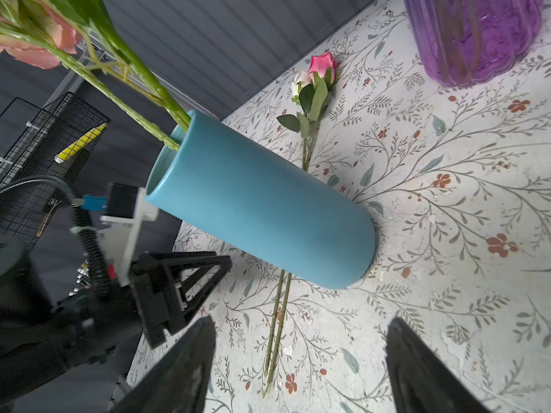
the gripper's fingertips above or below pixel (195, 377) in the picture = above
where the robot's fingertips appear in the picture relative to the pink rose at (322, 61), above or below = below
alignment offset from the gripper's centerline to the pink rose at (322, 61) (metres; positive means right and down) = (0.045, -0.074)
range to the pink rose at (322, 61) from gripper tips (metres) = 0.444
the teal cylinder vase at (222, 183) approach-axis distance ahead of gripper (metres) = 0.091
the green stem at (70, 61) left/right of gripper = left
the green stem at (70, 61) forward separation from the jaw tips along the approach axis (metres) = 0.142
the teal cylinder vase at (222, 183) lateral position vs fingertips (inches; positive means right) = -2.0
